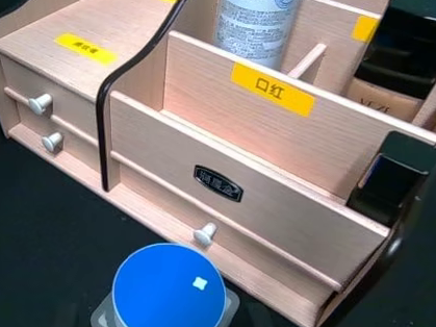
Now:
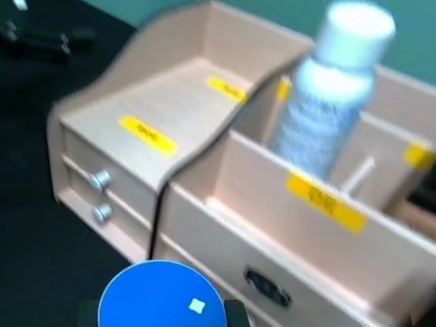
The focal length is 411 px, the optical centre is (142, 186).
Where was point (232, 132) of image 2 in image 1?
[171, 33]
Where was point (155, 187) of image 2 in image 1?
[94, 98]
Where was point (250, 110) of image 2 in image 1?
[188, 7]
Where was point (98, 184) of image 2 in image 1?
[39, 108]
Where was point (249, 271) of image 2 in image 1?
[198, 170]
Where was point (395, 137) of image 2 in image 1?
[343, 13]
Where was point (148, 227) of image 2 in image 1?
[96, 145]
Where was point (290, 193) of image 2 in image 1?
[237, 86]
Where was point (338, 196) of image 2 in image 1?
[284, 78]
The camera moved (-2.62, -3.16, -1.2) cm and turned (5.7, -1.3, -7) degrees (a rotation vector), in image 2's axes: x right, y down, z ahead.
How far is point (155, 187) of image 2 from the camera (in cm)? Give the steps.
Match in image 1: (94, 98)
Lens distortion: small
With the camera's turn undone = (94, 98) rotated by (-5.7, 1.3, 7) degrees = (113, 136)
Disparity in y = 136 - 187 = -51 px
Pixels from centre = 136 - 186 = -50 px
Depth = (focal length · move down - pixels from centre · move ahead) / disparity = (411 · (-3.16) - (-50) · (-1.2)) / (-51) = (-1298.76 - 60) / (-51) = -1358.76 / (-51) = 26.6 cm
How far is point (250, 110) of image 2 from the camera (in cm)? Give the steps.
Match in image 1: (188, 7)
Lens distortion: small
With the camera's turn undone = (188, 7) rotated by (-5.7, 1.3, 7) degrees = (214, 60)
Disparity in y = 60 - 110 = -50 px
Pixels from centre = 60 - 186 = -126 px
Depth = (focal length · move down - pixels from centre · move ahead) / disparity = (411 · (-3.16) - (-126) · (-1.2)) / (-50) = (-1298.76 - 151.2) / (-50) = -1449.96 / (-50) = 29.0 cm
